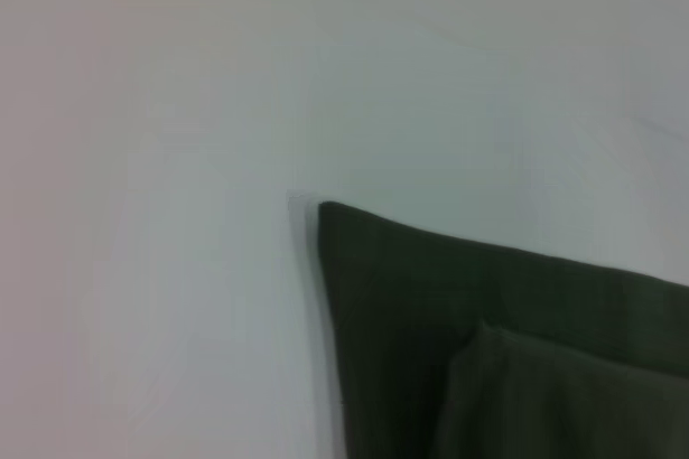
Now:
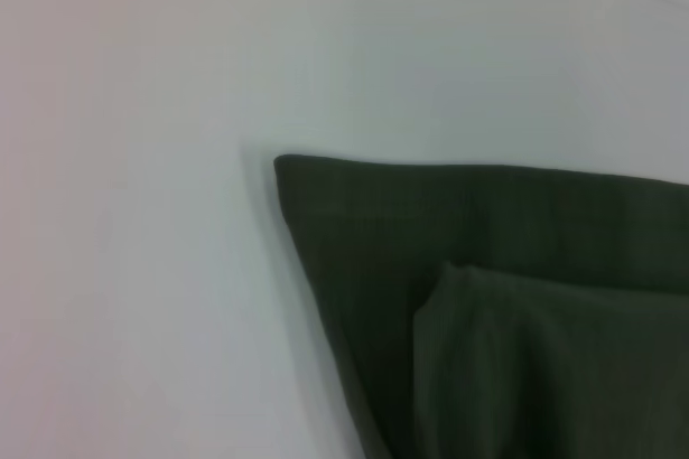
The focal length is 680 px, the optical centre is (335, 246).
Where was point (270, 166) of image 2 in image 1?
[305, 229]
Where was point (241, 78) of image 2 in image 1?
[284, 148]
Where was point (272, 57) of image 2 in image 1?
[312, 133]
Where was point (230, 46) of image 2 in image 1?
[275, 119]
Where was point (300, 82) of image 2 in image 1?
[335, 157]
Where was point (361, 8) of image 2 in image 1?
[389, 99]
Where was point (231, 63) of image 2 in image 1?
[276, 134]
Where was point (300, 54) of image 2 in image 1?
[336, 132]
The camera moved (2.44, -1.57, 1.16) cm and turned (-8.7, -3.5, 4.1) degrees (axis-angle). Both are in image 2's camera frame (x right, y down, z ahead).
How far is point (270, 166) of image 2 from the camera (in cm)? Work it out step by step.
Match in image 1: (305, 229)
Lens distortion: small
Corrected for the turn = (305, 229) rotated by (8.7, 3.5, -4.1) degrees = (342, 125)
Parallax in x = 342 - 270 = 72 px
Pixels from centre = 342 - 335 = 7 px
Depth = (focal length * move right - pixels from centre * move ahead) / parallax = (680 * 2.44 - 7 * 1.16) / 72 = (1659.2 - 8.12) / 72 = 1651.08 / 72 = 22.9 cm
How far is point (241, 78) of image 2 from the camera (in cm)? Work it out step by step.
Match in image 1: (284, 148)
Lens distortion: small
Corrected for the turn = (284, 148) rotated by (8.7, 3.5, -4.1) degrees = (314, 43)
Parallax in x = 314 - 241 = 73 px
Pixels from centre = 314 - 335 = -21 px
Depth = (focal length * move right - pixels from centre * move ahead) / parallax = (680 * 2.44 - (-21) * 1.16) / 73 = (1659.2 - (-24.36)) / 73 = 1683.56 / 73 = 23.1 cm
